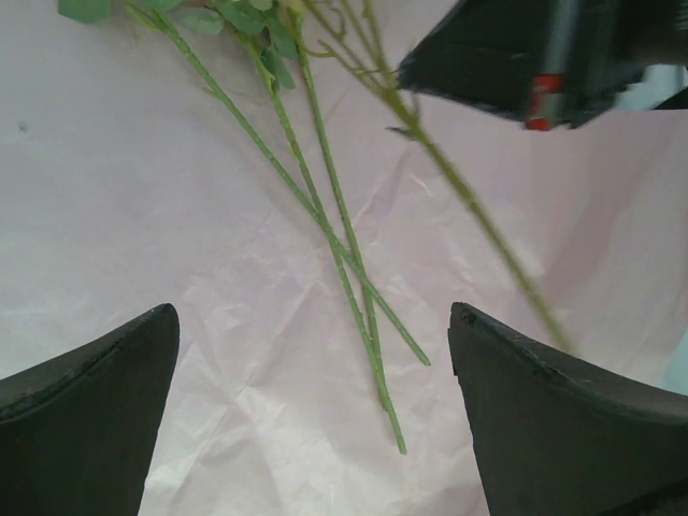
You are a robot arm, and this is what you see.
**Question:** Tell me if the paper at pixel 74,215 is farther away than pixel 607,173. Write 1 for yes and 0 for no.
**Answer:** 0

